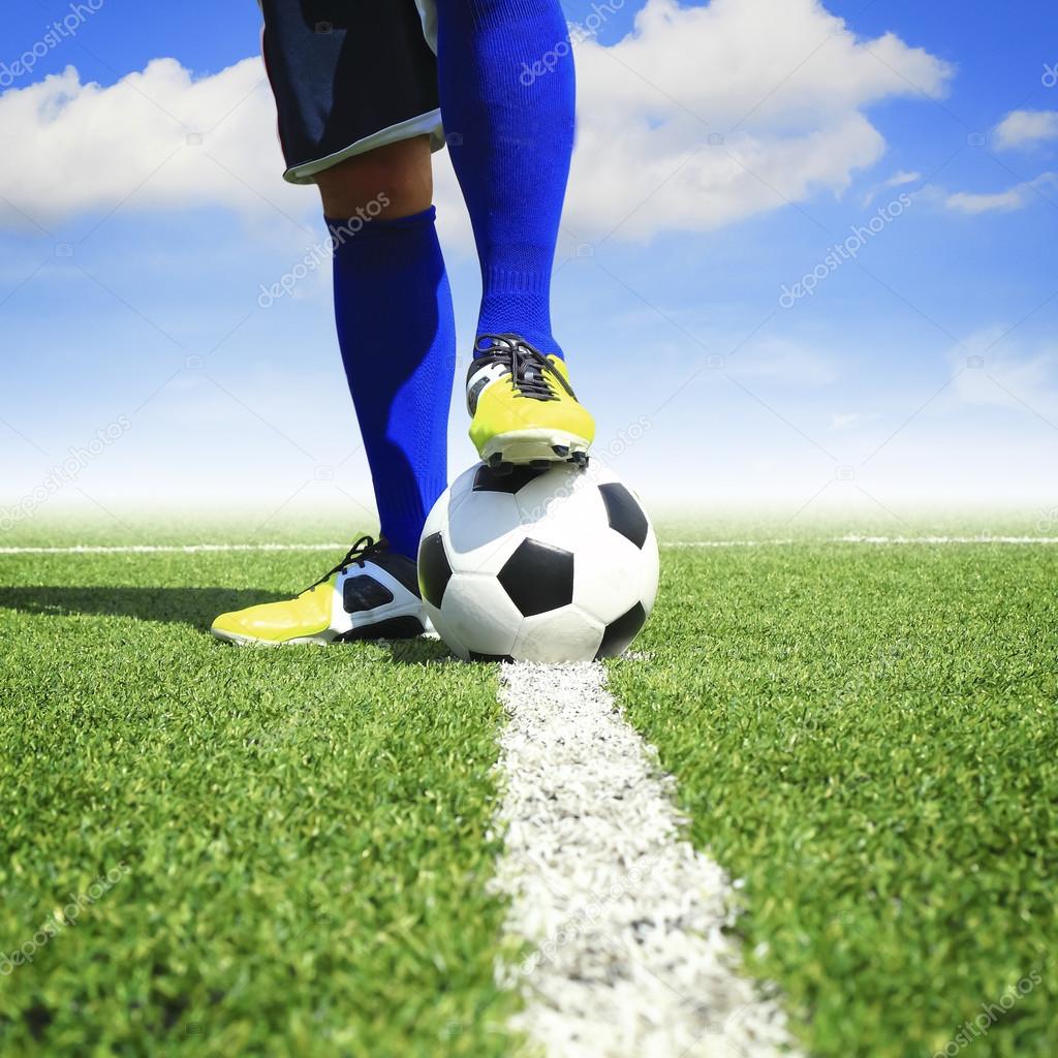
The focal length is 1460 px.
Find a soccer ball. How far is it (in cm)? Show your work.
Pixel: (537, 564)
Opposite edges: (419, 568), (656, 560)
Size in pixels = sqrt((656 - 419)**2 + (568 - 560)**2) = 237 px
Real size ~ 21.5 cm
Distance from the camera = focal length * real size / size in pixels = 1460 * 21.5 / 237 = 132.4 cm
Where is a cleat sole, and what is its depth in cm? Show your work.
Pixel: (535, 448)
Opposite edges: (481, 449), (588, 446)
Size in pixels = sqrt((588 - 481)**2 + (449 - 446)**2) = 107 px
Real size ~ 9.1 cm
Distance from the camera = focal length * real size / size in pixels = 1460 * 9.1 / 107 = 124.2 cm
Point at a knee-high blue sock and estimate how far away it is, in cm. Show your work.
Pixel: (398, 362)
Opposite edges: (385, 222), (413, 556)
Size in pixels = sqrt((413 - 385)**2 + (556 - 222)**2) = 335 px
Real size ~ 37.2 cm
Distance from the camera = focal length * real size / size in pixels = 1460 * 37.2 / 335 = 162.1 cm
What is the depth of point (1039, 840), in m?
0.933
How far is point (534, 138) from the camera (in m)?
1.381
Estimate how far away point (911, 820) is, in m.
0.953
